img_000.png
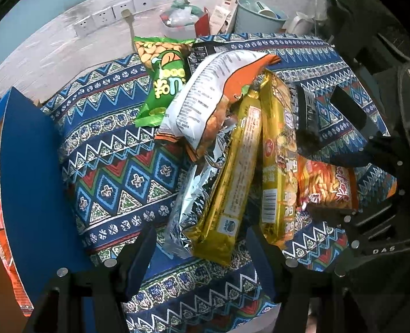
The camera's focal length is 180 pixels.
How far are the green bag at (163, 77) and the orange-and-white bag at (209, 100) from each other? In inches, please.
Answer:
2.5
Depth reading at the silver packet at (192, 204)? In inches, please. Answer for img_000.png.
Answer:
6.2
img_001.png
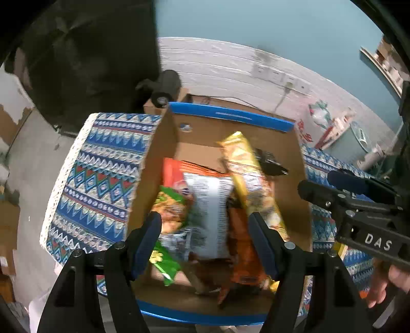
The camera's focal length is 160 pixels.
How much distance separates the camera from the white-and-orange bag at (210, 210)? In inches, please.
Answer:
7.6
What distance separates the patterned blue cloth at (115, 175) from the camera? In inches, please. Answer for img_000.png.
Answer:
7.1
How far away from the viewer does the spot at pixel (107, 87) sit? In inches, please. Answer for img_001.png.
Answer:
16.9
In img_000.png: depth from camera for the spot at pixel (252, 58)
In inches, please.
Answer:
6.2
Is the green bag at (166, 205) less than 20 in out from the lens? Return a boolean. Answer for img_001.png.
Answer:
True
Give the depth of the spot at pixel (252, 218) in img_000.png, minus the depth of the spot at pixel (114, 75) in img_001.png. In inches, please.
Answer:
-9.8
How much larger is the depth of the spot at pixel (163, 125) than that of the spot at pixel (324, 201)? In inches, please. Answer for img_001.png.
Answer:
5.8
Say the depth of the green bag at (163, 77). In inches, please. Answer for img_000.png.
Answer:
6.8
